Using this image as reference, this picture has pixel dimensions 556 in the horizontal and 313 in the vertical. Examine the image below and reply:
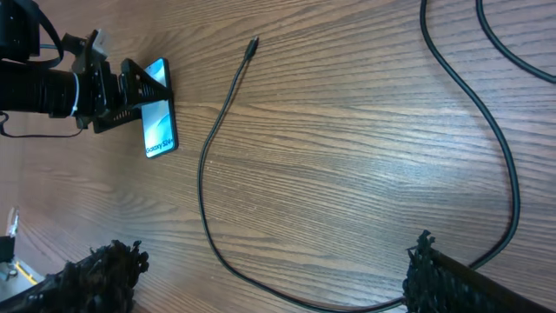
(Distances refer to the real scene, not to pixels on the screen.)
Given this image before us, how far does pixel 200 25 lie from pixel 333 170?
307 millimetres

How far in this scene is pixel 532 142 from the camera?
0.23 metres

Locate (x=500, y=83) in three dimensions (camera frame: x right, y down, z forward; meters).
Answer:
(0.193, -0.061, 0.239)

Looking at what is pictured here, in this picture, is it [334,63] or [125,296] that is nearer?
[125,296]

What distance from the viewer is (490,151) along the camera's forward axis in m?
0.24

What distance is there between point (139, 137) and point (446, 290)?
516mm

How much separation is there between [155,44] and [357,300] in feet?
1.61

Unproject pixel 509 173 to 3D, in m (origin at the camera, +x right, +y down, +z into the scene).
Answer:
(0.191, 0.015, 0.228)

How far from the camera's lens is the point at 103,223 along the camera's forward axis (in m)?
0.54

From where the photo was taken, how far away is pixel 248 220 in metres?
0.37

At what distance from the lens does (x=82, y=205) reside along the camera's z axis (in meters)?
0.59

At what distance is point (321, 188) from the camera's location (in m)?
0.32

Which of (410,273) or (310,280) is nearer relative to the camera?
(410,273)

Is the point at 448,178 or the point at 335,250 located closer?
the point at 448,178

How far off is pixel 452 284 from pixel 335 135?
24.7 centimetres

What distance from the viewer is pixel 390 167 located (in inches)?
11.10

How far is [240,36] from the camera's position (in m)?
0.39
